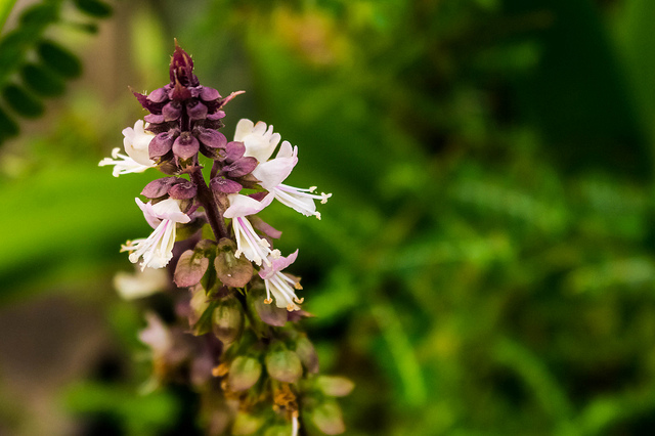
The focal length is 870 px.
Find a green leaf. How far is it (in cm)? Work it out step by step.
Pixel: (59, 59)
Edges: (39, 44), (80, 74)
Apparent span = sqrt((80 - 39)^2 + (74 - 44)^2) = 51 px
True span ≈ 1.1 cm
Distance from the camera = focal length * true span / apparent span = 870 * 1.1 / 51 = 18.8 cm
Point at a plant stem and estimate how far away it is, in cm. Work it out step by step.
Pixel: (209, 205)
Edges: (194, 168), (222, 236)
Apparent span = sqrt((222 - 194)^2 + (236 - 168)^2) = 74 px
True span ≈ 1.0 cm
Distance from the camera = focal length * true span / apparent span = 870 * 1.0 / 74 = 11.8 cm
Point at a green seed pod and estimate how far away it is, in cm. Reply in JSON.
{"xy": [231, 265], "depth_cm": 11.4}
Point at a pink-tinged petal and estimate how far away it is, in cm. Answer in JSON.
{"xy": [246, 205], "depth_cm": 11.2}
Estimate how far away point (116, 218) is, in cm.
25.6
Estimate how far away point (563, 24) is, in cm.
25.3
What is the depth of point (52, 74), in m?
0.193
